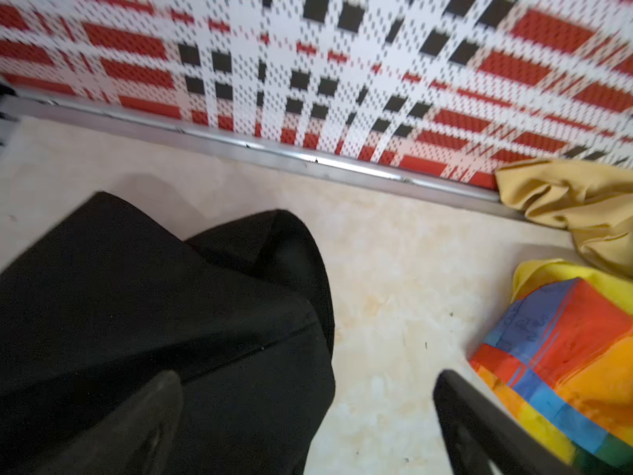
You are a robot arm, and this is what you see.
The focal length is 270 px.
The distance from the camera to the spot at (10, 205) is 9.0 in.
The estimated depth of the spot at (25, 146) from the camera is 9.8 in.
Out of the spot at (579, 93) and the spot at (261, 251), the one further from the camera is the spot at (579, 93).
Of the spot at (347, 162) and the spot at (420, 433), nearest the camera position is the spot at (420, 433).
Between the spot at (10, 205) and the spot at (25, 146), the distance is 2.4 in.
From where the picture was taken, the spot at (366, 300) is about 11.2 in away.
